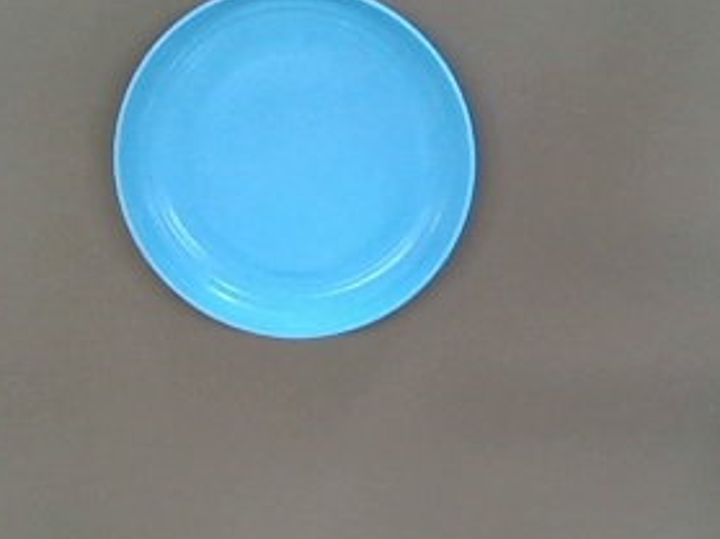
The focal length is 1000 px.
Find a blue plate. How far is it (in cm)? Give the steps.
Position in the image: (295, 143)
Endpoints: (114, 159), (473, 159)
Apparent span = 473 − 114 = 359 px
Physical span ≈ 20.1 cm
Depth = focal length × physical span / apparent span = 1000 × 20.1 / 359 = 56.0 cm
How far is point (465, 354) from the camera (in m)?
0.603
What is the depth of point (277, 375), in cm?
60.9
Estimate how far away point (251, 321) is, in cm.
58.5
